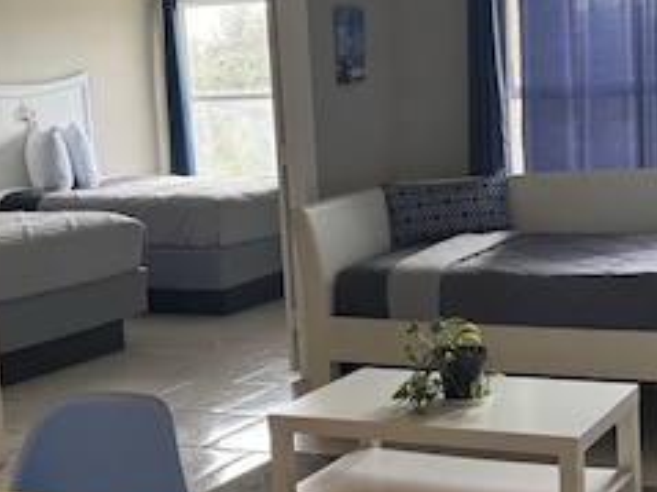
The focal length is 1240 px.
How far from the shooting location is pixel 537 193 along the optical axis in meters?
5.45

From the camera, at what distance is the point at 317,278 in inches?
189

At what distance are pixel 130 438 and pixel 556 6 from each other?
3.85 meters

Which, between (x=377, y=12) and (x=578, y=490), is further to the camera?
(x=377, y=12)

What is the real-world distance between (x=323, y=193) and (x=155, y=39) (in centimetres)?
465

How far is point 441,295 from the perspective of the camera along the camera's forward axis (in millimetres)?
4575

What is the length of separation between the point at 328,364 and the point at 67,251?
1.75 m

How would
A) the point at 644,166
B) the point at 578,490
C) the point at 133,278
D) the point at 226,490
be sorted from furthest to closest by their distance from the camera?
1. the point at 133,278
2. the point at 644,166
3. the point at 226,490
4. the point at 578,490

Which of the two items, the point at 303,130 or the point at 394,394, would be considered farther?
the point at 303,130

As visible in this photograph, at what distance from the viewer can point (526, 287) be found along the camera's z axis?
4403mm

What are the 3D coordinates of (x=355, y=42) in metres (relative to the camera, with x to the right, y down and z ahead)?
(0.14, -0.95, 5.85)

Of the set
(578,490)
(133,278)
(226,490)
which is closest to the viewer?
(578,490)

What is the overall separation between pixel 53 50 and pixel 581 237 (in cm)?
533

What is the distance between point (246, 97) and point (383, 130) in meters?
3.82

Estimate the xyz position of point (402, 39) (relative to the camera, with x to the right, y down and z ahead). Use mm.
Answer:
(362, -993, 5986)

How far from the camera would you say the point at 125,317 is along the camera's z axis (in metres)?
6.51

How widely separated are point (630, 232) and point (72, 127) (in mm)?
4936

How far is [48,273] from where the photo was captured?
19.6 feet

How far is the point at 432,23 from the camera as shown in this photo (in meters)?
5.89

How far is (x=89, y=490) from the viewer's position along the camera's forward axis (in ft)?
6.81

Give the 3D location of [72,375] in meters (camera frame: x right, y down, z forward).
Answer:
(-1.18, 0.61, 6.02)

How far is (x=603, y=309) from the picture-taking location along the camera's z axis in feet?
13.9

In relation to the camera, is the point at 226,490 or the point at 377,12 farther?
the point at 377,12
